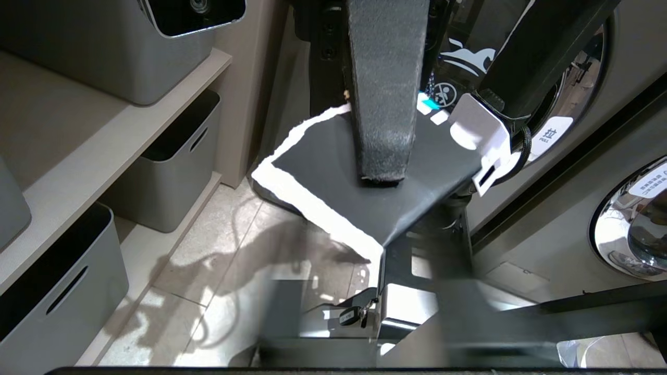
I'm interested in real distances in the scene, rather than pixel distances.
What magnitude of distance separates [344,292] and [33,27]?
884 millimetres

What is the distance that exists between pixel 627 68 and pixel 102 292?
3.405ft

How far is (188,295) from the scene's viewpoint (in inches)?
34.94

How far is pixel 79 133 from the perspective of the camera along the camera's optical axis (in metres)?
0.555

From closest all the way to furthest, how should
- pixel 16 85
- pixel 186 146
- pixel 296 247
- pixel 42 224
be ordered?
pixel 42 224
pixel 16 85
pixel 186 146
pixel 296 247

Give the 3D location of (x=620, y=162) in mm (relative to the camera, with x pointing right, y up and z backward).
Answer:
(617, 59, -726)

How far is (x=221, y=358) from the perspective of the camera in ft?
2.672

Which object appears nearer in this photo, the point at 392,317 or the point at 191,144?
the point at 392,317

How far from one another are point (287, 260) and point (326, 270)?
12.2cm

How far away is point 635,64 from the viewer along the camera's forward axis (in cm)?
59.1

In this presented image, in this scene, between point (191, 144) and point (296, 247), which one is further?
point (296, 247)

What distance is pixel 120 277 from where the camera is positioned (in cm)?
69.7

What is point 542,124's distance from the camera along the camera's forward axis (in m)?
0.708

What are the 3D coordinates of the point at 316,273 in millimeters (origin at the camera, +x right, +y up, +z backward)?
(-51, -250, -1031)

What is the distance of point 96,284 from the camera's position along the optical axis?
60.6cm

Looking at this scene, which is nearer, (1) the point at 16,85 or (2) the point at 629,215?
(1) the point at 16,85

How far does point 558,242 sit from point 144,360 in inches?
43.30

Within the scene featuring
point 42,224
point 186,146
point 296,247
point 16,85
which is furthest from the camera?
point 296,247

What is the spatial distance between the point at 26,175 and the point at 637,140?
3.529ft

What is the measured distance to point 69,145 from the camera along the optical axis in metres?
0.544

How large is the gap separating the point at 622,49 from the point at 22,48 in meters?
0.991

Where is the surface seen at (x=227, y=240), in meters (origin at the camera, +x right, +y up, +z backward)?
(-0.313, -0.150, -1.021)

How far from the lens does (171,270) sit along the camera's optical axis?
0.915 meters
